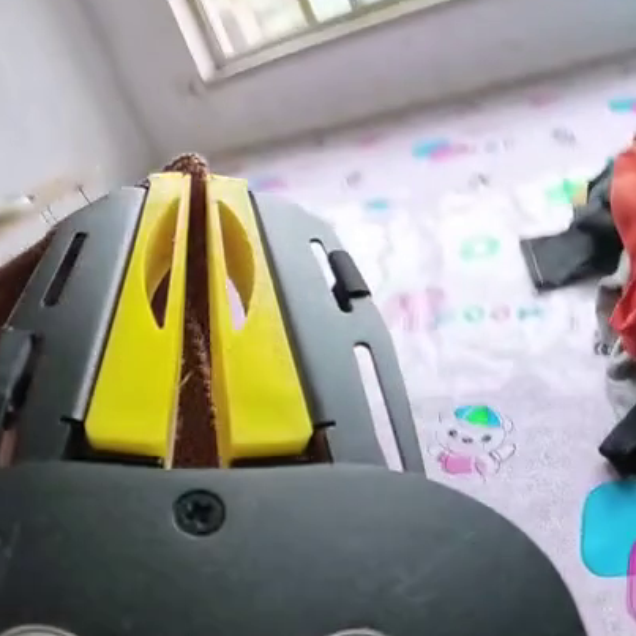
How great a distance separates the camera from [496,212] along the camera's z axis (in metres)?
1.038

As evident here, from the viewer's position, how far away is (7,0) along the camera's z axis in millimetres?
1340

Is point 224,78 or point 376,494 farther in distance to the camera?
point 224,78

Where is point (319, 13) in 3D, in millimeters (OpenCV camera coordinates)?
(75, -1413, 1775)

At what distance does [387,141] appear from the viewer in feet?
5.374

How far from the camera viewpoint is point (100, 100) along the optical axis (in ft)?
6.483

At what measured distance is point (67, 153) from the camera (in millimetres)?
1833

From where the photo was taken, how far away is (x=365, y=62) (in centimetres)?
171.7

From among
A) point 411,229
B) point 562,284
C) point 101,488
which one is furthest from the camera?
point 411,229

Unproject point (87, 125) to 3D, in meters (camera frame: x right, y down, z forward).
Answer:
(-1.194, -0.963, 1.923)

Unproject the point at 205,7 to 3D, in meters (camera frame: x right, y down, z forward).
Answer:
(-0.529, -1.595, 1.847)

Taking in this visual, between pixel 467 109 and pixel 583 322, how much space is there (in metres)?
1.230

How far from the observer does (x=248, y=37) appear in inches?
76.28

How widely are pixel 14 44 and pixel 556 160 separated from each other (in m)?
2.277

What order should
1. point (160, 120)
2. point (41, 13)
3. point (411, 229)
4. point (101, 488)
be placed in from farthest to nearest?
point (160, 120)
point (41, 13)
point (411, 229)
point (101, 488)

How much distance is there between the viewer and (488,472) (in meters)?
0.581

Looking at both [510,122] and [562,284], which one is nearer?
[562,284]

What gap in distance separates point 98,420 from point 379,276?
965mm

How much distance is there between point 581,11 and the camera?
4.447ft

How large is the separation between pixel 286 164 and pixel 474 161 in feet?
2.766

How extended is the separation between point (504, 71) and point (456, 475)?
1.659 meters

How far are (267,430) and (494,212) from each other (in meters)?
1.093

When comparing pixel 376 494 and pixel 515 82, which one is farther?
pixel 515 82
